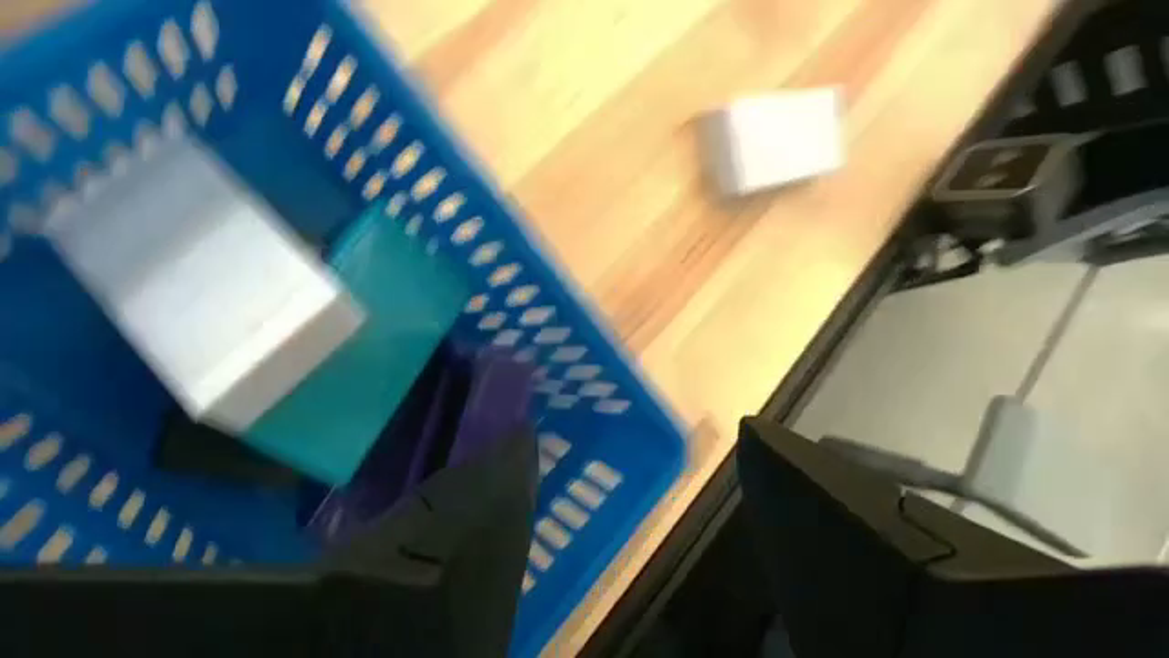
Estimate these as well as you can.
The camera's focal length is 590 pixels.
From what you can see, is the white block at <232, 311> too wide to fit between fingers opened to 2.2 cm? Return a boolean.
true

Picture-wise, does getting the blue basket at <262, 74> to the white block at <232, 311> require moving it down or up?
down

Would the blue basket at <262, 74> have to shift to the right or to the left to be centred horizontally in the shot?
right

